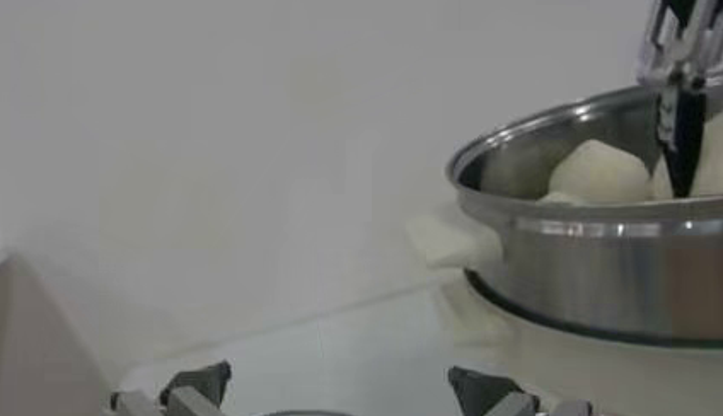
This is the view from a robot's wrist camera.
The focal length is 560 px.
Can you tell me whether pixel column 457, row 166 or pixel column 70, row 307 is closer to the camera? Format: JSON
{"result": "pixel column 457, row 166"}
what's the real distance pixel column 311, row 152 to pixel column 70, row 307
I need it in inches. Format: JSON
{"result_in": 14.6}
What's the range from the camera to pixel column 186, row 227, in inches? Format: JSON
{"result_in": 26.6}
Estimate how far from the lens pixel column 352, row 357 is. I need it in inches. Format: JSON
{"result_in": 24.0}
Would you say pixel column 265, row 265 sits under 20 inches away from the camera? Format: JSON
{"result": false}
If you stretched a string from pixel column 457, row 166 straight to pixel column 265, row 265, how long would it be, in inches? Format: JSON
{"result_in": 14.0}
Measure pixel column 466, row 63 to pixel column 352, row 357, straight line. I need it in inches. Format: JSON
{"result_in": 13.8}
What's the distance from my viewpoint to pixel column 311, row 152, in inches? Format: JSON
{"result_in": 26.2}
